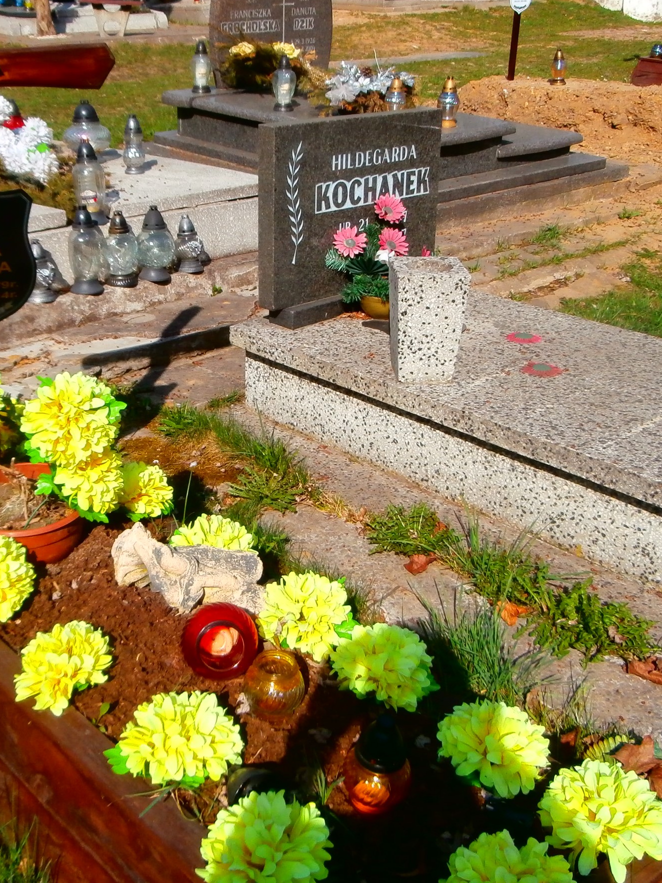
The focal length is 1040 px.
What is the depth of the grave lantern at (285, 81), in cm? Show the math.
Endpoints: (283, 51), (283, 111)
Actual size ≈ 36.8 cm
Size in the image = 111 − 51 = 60 px
Distance from the camera = focal length × actual size / size in the image = 1040 × 36.8 / 60 = 637.9 cm
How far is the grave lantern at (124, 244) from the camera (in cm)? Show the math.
Endpoints: (118, 210), (123, 287)
Actual size ≈ 28.8 cm
Size in the image = √((123 − 118)² + (287 − 210)²) = 77 px
Distance from the camera = focal length × actual size / size in the image = 1040 × 28.8 / 77 = 389.0 cm
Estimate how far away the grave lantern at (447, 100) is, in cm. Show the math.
Endpoints: (448, 77), (448, 129)
Actual size ≈ 28.9 cm
Size in the image = 129 − 77 = 52 px
Distance from the camera = focal length × actual size / size in the image = 1040 × 28.9 / 52 = 578.0 cm
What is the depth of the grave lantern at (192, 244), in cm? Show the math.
Endpoints: (187, 215), (195, 274)
Actual size ≈ 23.6 cm
Size in the image = √((195 − 187)² + (274 − 215)²) = 60 px
Distance from the camera = focal length × actual size / size in the image = 1040 × 23.6 / 60 = 409.1 cm
